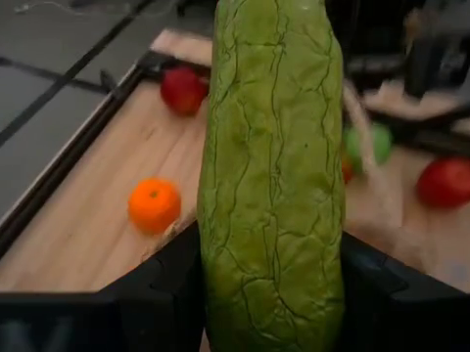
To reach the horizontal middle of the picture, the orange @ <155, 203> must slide right.
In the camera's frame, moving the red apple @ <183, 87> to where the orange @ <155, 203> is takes 1.5cm to the left, 19.4cm down and 13.8cm back.
